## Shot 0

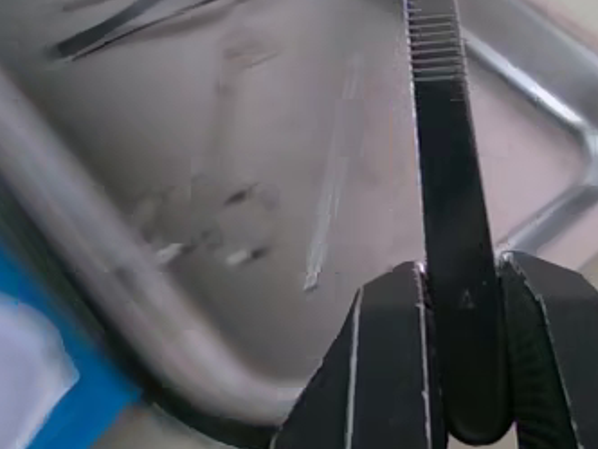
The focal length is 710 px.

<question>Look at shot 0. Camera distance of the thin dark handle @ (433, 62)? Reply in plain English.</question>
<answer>About 11.9 centimetres.</answer>
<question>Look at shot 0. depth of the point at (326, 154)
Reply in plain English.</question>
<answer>Maybe 25.4 centimetres.</answer>
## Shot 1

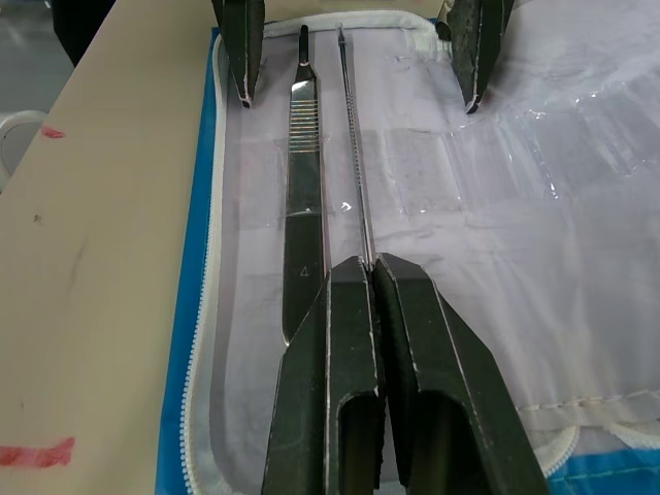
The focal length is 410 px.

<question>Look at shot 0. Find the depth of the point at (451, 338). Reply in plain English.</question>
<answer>The point at (451, 338) sits about 8.3 centimetres away.</answer>
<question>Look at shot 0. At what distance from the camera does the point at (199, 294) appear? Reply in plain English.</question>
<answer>Estimated at 21.2 centimetres.</answer>
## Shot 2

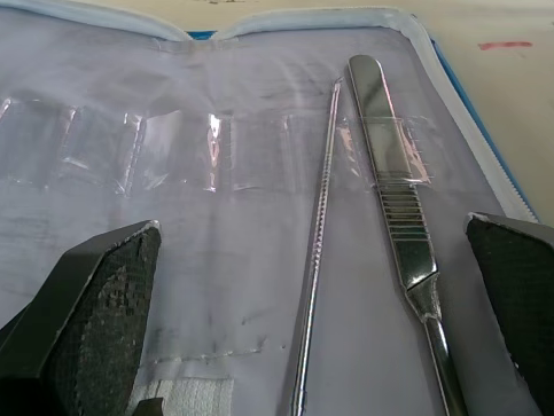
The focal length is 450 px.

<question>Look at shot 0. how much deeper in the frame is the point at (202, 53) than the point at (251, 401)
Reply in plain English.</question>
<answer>Depth difference is 8.9 centimetres.</answer>
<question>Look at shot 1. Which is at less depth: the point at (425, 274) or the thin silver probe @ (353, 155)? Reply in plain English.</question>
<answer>The point at (425, 274) is closer.</answer>
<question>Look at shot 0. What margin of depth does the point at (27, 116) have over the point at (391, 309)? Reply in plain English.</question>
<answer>by 16.6 centimetres</answer>
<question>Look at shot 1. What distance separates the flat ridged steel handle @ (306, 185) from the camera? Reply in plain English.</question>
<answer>The flat ridged steel handle @ (306, 185) sits about 12.0 centimetres away.</answer>
